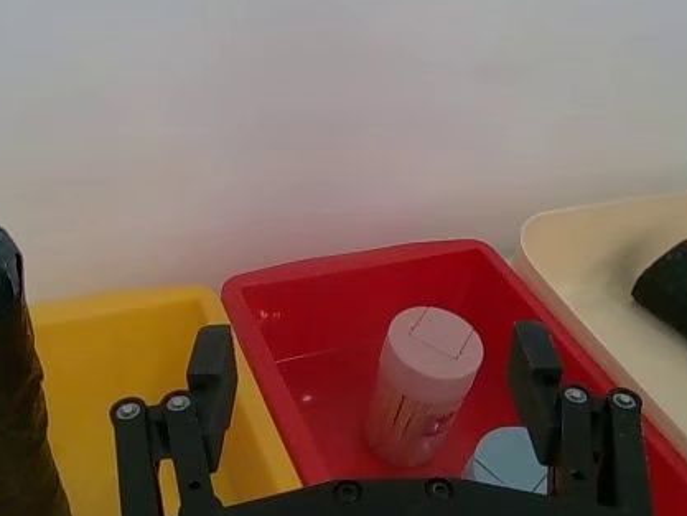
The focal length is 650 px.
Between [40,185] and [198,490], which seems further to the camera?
[40,185]

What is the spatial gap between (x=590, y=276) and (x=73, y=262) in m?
0.367

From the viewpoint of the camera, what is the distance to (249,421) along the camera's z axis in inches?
11.36

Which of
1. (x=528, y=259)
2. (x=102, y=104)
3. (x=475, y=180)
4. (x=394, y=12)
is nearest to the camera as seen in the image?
(x=102, y=104)

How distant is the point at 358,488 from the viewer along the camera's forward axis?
0.380ft

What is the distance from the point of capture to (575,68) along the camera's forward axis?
0.439 meters

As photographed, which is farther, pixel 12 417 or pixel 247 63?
pixel 247 63

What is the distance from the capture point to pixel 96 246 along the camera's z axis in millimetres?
360

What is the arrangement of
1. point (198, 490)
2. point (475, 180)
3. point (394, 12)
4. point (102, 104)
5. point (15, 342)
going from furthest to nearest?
1. point (475, 180)
2. point (394, 12)
3. point (102, 104)
4. point (15, 342)
5. point (198, 490)

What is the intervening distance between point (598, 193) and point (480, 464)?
33.7 cm

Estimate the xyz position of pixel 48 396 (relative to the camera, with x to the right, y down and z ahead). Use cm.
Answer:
(-14.9, 7.0, 33.2)

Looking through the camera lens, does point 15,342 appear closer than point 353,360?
Yes

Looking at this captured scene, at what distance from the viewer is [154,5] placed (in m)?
0.297

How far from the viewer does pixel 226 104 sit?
34.3cm

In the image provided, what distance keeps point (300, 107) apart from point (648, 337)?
312 millimetres

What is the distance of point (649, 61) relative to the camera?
18.33 inches

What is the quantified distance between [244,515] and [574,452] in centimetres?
7.3

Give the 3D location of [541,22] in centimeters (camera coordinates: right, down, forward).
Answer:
(12.4, -14.7, 40.2)

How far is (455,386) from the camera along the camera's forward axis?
1.024 ft

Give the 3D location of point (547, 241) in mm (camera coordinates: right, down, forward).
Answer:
(144, -12, 452)

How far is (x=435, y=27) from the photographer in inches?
14.61

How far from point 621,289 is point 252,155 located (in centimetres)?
32.1

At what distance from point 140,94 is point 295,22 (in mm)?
85
